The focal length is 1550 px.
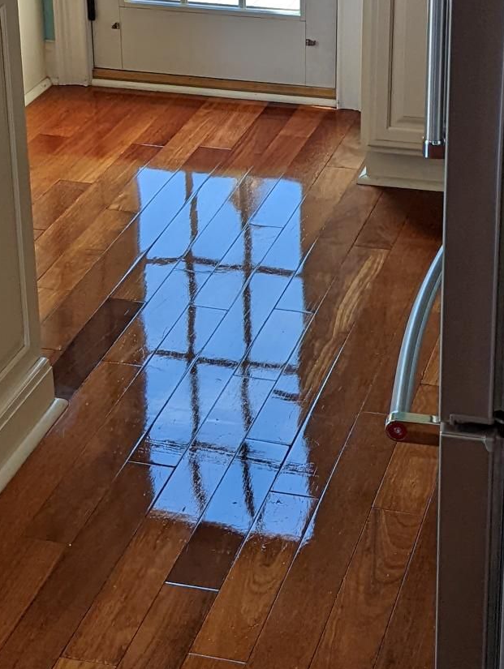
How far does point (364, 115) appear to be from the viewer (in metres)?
4.04

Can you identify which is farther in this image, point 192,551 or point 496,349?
point 192,551

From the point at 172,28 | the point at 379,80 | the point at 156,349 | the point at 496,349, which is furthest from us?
the point at 172,28

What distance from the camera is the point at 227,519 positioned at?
2799mm

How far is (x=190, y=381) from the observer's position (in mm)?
3216

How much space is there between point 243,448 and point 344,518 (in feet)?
0.97

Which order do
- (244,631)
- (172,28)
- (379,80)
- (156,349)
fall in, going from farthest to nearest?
(172,28) > (379,80) > (156,349) > (244,631)

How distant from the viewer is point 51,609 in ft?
8.47

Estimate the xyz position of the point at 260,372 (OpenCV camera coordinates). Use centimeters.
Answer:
(2, 8, 325)

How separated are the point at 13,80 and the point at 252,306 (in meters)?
0.93

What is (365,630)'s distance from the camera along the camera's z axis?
252 cm

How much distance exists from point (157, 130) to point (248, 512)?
192 centimetres

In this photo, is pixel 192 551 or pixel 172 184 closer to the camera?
pixel 192 551

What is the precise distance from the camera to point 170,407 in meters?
3.13

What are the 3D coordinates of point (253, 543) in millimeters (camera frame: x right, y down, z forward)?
(3, 364, 2732)

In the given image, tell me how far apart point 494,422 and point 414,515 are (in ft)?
3.26

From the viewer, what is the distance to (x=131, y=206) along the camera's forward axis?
400 centimetres

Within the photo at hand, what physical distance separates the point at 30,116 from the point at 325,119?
87cm

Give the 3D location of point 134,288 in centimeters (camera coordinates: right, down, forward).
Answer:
(-27, -11, 359)

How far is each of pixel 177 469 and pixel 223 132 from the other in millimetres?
1748

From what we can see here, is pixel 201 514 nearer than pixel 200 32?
Yes

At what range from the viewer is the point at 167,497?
286 cm

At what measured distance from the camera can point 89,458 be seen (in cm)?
297
